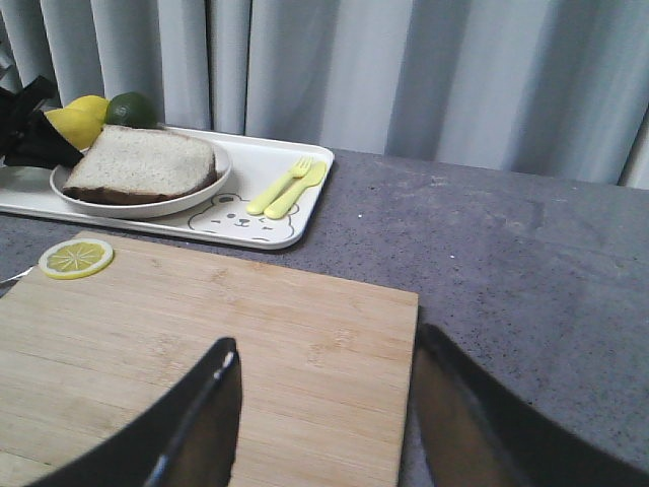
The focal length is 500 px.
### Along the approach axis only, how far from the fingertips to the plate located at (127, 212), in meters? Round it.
~0.38 m

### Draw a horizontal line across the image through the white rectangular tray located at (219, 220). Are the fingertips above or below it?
Below

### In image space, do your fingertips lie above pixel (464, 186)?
No

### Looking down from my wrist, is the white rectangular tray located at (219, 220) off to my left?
Yes

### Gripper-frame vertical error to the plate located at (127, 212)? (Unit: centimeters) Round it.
Down 9 cm

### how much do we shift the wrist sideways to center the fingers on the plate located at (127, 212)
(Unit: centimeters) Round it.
Left 20 cm

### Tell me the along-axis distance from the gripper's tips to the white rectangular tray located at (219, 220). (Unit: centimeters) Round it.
~41 cm

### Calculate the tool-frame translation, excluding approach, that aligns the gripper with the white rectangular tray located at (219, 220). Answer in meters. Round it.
Left 0.12 m, down 0.11 m

